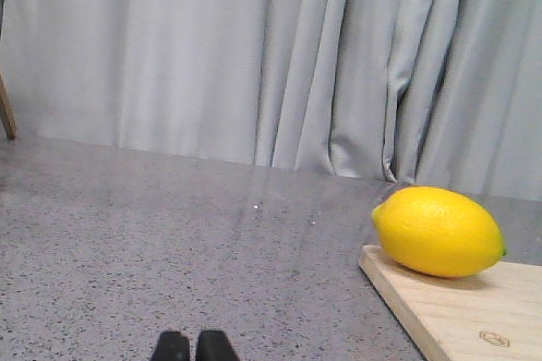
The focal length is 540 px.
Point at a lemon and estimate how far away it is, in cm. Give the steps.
Location: (441, 231)
Endpoints: (431, 275), (446, 189)
Span in the image = √((446 - 431)² + (275 - 189)²) = 87 px
Real span ≈ 6.4 cm
Distance = focal length × real span / span in the image = 540 × 6.4 / 87 = 39.7 cm
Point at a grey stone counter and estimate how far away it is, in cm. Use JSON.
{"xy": [118, 271], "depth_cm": 38.3}
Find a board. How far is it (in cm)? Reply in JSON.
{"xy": [466, 336], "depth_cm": 31.9}
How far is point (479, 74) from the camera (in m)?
0.739
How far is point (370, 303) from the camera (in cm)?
38.3
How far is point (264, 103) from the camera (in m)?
0.759
